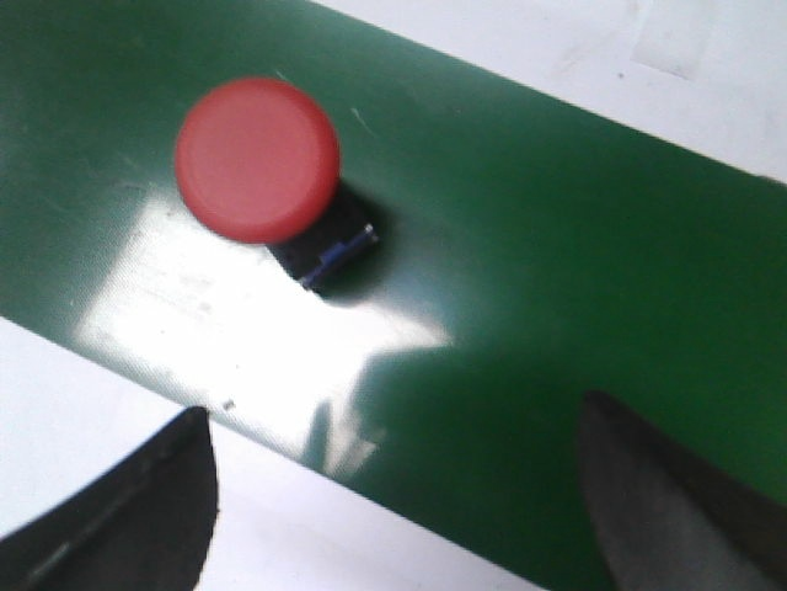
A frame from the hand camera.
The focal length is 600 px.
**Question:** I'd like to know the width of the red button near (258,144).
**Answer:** 0.035 m

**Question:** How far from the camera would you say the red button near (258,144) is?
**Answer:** 0.127 m

